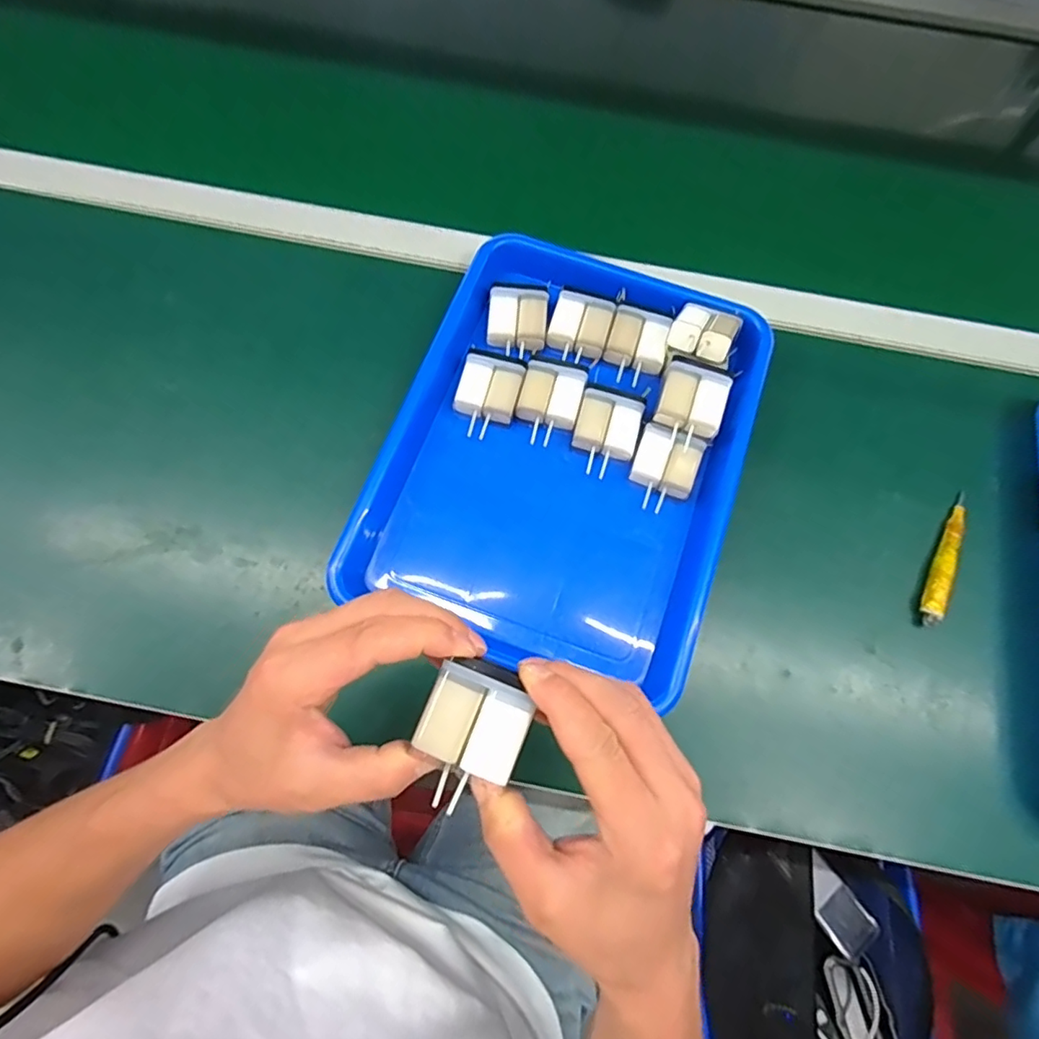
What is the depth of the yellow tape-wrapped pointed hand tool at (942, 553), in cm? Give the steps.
Opposite edges: (963, 496), (927, 625)
True span across the line of sight ≈ 10.2 cm
Span in the image = √((963 − 927)² + (625 − 496)²) = 134 px
Focal length ≈ 570 px
Depth = focal length × true span / span in the image = 570 × 10.2 / 134 = 43.4 cm
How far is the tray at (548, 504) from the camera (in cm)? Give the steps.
Opposite edges: (624, 267), (496, 665)
True span across the line of sight ≈ 31.7 cm
Span in the image = √((624 − 496)² + (665 − 267)²) = 418 px
Depth = focal length × true span / span in the image = 570 × 31.7 / 418 = 43.2 cm
